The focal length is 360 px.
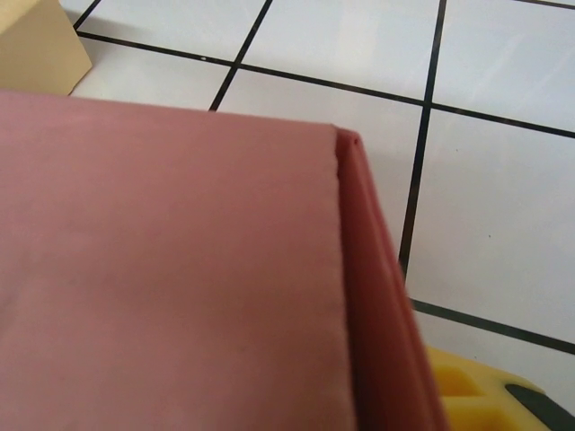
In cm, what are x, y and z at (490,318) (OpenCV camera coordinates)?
(7.3, 3.6, 12.7)

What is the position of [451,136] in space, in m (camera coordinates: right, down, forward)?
(0.076, -0.039, 0.164)

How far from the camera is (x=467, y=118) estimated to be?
0.553ft

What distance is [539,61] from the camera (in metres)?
0.186

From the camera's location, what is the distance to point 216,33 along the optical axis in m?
0.198

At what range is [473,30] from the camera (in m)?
0.197

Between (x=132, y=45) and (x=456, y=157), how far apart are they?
7.07 inches

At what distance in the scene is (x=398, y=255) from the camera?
138 millimetres

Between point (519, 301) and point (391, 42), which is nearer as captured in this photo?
point (519, 301)

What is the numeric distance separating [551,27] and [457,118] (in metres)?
0.094

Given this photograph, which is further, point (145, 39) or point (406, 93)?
point (145, 39)

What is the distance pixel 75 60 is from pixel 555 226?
0.229 meters

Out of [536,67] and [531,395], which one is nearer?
[531,395]

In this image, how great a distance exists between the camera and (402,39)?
19.4cm

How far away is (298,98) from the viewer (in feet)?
0.574

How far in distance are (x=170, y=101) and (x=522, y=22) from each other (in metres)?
0.201

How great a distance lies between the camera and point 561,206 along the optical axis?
147 mm
